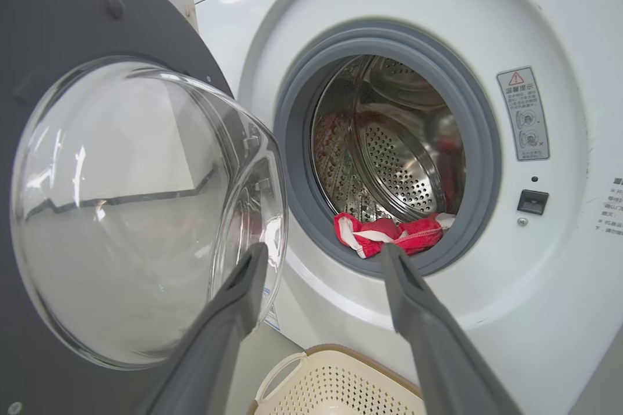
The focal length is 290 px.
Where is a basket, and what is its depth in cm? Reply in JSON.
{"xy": [340, 383], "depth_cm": 55.6}
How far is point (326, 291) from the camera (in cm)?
52.8
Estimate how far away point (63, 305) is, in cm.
18.4
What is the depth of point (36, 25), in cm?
16.5
